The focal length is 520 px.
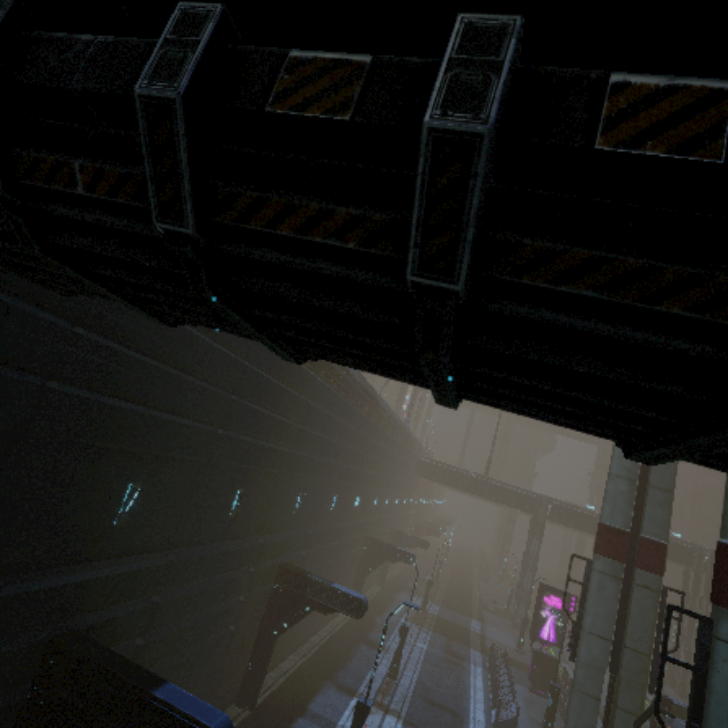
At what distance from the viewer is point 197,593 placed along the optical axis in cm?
1491

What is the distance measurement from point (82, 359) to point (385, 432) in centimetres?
2813

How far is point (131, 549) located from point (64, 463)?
352cm

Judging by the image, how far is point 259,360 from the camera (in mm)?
14600

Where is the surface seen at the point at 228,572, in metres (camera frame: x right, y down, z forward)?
(-4.19, 6.29, 16.64)

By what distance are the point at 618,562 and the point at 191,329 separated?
17.3 meters

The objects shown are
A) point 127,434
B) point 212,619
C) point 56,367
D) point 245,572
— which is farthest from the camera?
point 245,572

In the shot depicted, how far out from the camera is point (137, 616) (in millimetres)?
12249

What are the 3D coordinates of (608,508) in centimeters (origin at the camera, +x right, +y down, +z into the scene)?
(890, 518, 2042)

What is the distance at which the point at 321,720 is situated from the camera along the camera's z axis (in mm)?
21671

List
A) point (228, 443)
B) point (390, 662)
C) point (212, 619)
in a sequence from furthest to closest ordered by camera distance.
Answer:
1. point (390, 662)
2. point (212, 619)
3. point (228, 443)

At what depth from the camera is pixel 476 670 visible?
35.2 metres

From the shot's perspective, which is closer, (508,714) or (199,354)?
(199,354)

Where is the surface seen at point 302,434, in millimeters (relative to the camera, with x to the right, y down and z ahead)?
(-2348, 2507, 19675)

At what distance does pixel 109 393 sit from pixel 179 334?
1933mm

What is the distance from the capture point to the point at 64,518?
9.36 metres

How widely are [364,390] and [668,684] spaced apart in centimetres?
4408

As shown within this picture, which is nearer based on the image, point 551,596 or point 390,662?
point 390,662

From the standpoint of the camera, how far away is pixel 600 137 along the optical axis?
5.97 feet

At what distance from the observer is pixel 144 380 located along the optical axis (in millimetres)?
10001

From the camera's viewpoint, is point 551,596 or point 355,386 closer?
point 355,386

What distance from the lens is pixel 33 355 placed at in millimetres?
7418

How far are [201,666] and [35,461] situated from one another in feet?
36.2
